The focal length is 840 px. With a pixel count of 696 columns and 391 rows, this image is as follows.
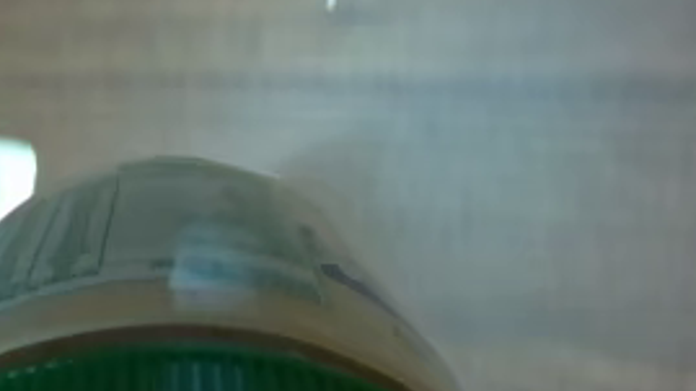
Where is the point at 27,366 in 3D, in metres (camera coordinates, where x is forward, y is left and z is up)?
(0.066, 0.027, -0.014)

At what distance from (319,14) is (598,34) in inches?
4.23

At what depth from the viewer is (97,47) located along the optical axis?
342 millimetres

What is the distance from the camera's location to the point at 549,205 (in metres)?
0.345

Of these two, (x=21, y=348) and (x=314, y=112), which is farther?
(x=314, y=112)

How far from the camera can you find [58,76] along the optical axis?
1.119 feet

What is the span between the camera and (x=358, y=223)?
0.343 m

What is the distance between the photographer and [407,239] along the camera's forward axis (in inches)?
13.50

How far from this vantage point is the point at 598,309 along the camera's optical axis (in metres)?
0.344

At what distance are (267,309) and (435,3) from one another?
0.285 meters

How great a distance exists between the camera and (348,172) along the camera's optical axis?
343mm

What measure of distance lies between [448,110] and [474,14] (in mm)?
39

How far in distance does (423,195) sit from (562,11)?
0.089 m

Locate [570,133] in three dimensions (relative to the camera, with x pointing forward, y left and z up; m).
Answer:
(0.347, -0.084, 0.024)

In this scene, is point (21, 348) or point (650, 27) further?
point (650, 27)

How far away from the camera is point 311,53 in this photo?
1.132ft

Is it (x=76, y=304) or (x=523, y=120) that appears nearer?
(x=76, y=304)

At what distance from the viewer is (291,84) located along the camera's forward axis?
0.344 m

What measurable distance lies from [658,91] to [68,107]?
0.765ft

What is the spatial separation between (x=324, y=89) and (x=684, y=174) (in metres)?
0.140

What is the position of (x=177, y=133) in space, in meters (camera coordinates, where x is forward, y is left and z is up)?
(0.342, 0.071, 0.026)
